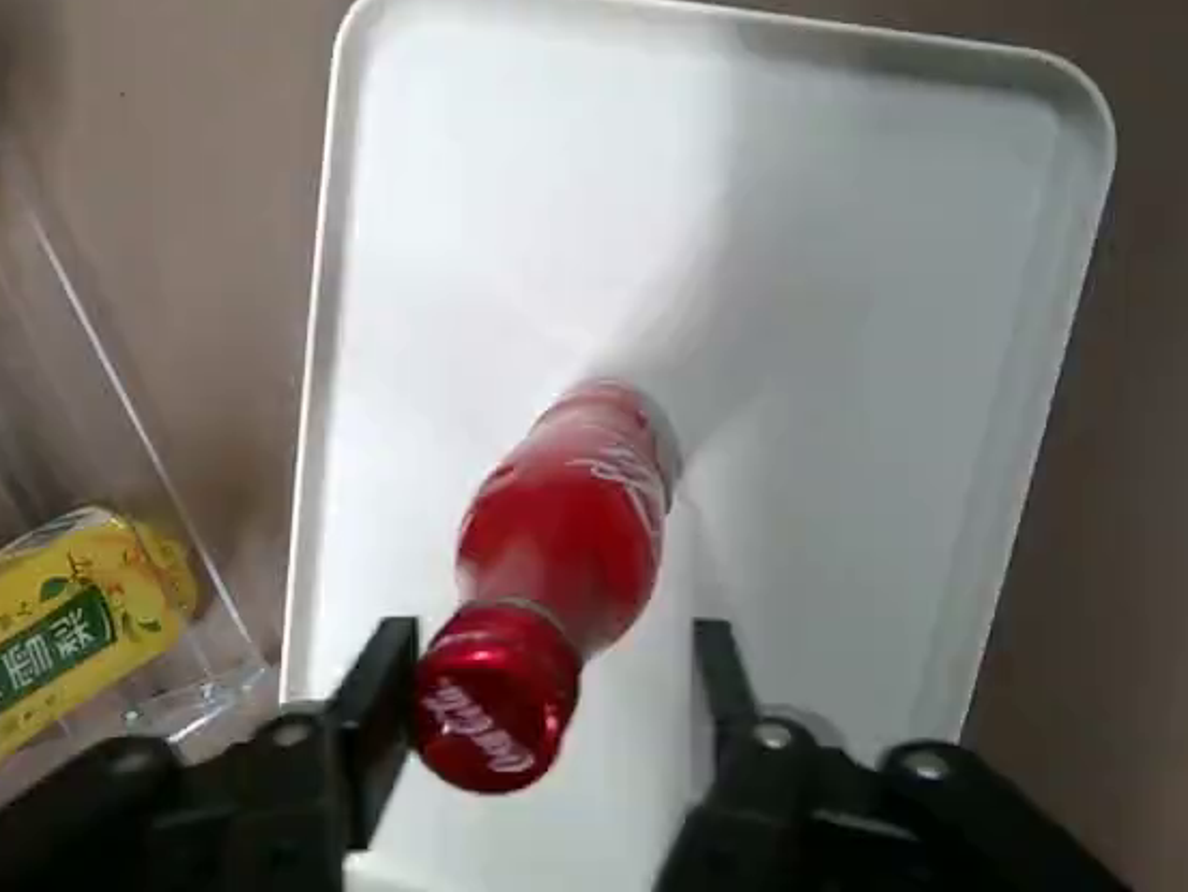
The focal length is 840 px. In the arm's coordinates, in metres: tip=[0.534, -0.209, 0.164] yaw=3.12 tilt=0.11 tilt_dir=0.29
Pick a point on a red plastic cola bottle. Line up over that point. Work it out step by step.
Red plastic cola bottle: pixel (559, 553)
Where the gripper would land: (559, 658)
Error right in the image ~ -0.004 m
Error up in the image ~ 0.011 m
Image right, in the arm's axes = (cos(yaw), sin(yaw)) = (cos(3.12), sin(3.12)) = (-1.000, 0.022)
Image up, in the arm's axes = (-sin(yaw), cos(yaw)) = (-0.022, -1.000)
Move = error right * image right + error up * image up = -0.004 * (-1.000, 0.022) + 0.011 * (-0.022, -1.000) = (0.004, -0.011) m
New position = tip + move = (0.534, -0.209) + (0.004, -0.011) = (0.538, -0.220) m
Distance to move = sqrt(0.004**2 + (-0.011)**2) = 0.012 m
Lined up before moving (within 0.02 m)? 0.012 < 0.02, so yes
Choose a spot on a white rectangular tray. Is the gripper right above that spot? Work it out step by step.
White rectangular tray: pixel (817, 231)
Where the gripper would land: (559, 658)
Error right in the image ~ 0.066 m
Error up in the image ~ 0.082 m
Image right, in the arm's axes = (cos(yaw), sin(yaw)) = (cos(3.12), sin(3.12)) = (-1.000, 0.022)
Image up, in the arm's axes = (-sin(yaw), cos(yaw)) = (-0.022, -1.000)
Move = error right * image right + error up * image up = 0.066 * (-1.000, 0.022) + 0.082 * (-0.022, -1.000) = (-0.068, -0.081) m
New position = tip + move = (0.534, -0.209) + (-0.068, -0.081) = (0.466, -0.290) m
Distance to move = sqrt((-0.068)**2 + (-0.081)**2) = 0.106 m
Lined up (within 0.02 m)? 0.106 >= 0.02, so no
